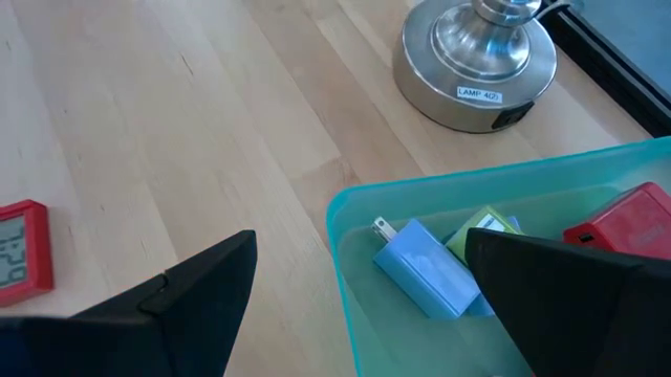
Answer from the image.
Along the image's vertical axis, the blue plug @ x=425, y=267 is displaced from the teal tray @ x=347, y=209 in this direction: down.
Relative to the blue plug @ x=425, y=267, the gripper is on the left.
